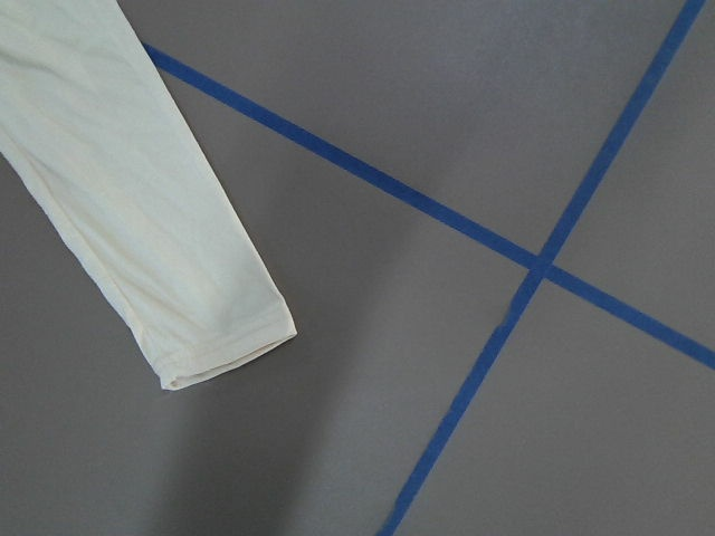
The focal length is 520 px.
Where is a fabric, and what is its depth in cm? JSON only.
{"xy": [97, 140], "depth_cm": 34.1}
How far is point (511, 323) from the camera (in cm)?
32.8
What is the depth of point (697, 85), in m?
0.312
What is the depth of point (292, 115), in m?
0.333
